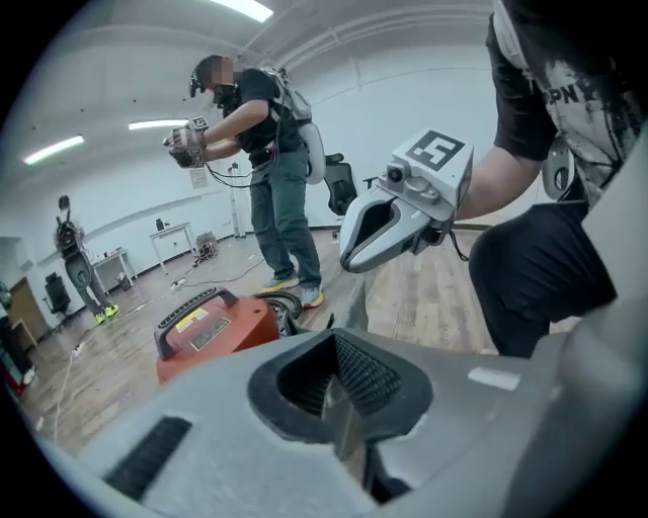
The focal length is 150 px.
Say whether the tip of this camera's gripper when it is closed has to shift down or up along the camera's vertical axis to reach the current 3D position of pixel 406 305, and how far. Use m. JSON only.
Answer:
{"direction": "down", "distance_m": 0.224}

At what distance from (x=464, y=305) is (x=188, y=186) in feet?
20.648

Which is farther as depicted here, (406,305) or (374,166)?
(374,166)

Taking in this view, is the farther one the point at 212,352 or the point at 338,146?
the point at 338,146

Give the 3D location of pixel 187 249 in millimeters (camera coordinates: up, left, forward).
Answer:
(196, 4193, 3746)

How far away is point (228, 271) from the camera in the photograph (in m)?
1.778

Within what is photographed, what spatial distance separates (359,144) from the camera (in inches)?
76.29

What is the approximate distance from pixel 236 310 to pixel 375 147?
245.4cm

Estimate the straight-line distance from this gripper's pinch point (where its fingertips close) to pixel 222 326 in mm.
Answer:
187

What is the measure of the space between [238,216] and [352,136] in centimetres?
375.5

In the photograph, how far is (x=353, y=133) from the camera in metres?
1.909

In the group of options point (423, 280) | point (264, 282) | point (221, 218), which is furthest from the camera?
point (221, 218)

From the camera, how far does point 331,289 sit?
1066 millimetres

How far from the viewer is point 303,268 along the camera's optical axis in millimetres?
969

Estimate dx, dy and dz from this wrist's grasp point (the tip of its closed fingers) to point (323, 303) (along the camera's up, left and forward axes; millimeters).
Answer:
(-248, 20, 838)

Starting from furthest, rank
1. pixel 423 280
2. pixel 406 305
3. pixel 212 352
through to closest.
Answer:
pixel 423 280
pixel 406 305
pixel 212 352

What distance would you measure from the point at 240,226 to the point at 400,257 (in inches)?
174.17

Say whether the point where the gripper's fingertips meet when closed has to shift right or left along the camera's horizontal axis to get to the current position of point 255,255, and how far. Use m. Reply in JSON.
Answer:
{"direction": "left", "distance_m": 1.067}

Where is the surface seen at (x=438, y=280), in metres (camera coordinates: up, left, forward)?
(-0.170, -0.772, 0.897)

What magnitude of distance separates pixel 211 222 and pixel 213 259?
9.185ft

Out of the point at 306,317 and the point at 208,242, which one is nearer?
the point at 306,317

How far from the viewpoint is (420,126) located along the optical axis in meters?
1.421

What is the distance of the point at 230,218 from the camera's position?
485.0 cm

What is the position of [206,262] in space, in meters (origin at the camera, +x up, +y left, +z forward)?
(-0.126, 2.210, 2.419)

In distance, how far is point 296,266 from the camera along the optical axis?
61.22 inches

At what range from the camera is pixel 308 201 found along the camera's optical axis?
2856mm

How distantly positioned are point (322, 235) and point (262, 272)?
4.281ft
